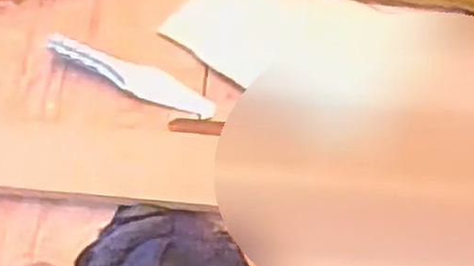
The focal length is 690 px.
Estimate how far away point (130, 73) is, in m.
0.735
